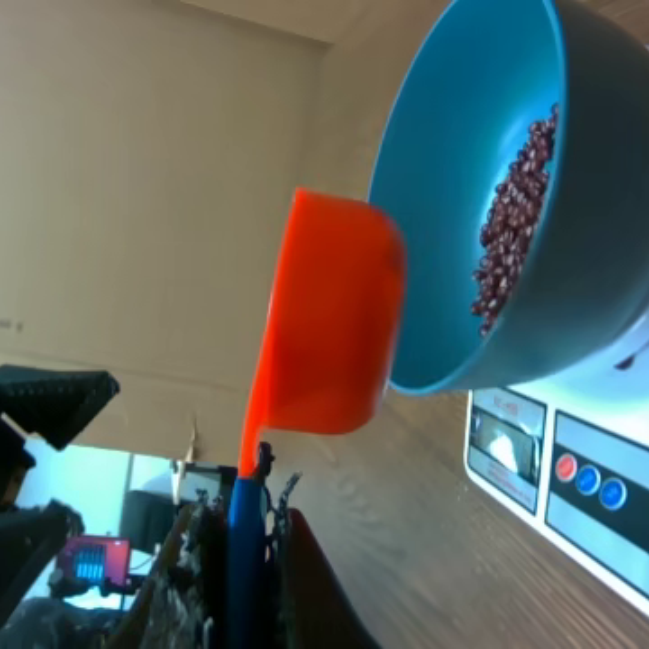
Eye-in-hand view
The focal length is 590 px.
Q1. On the wrist camera, does the arm need to shift up or down to be pointed dead at the scoop at [341, 271]?
A1. up

Q2. How far ahead of your fingertips is the blue bowl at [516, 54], counting only the way the gripper faces? (in inches)
A2. 8.5

Q3. whats the distance gripper tips -> the scale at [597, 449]
(in inches)
A3. 8.1

Q4. Approach-axis distance from fingertips to the scoop at [341, 271], please. (in inches)
A4. 1.9

Q5. Tell me the sideways distance I'd have to cover to line up with the scoop at [341, 271]. (in inches) Use signs: + is right.
A5. 0.7

Q6. need to line up on the blue bowl, how much each way
(in inches) Use signs: + is right and down.
A6. [4.4, -2.8]

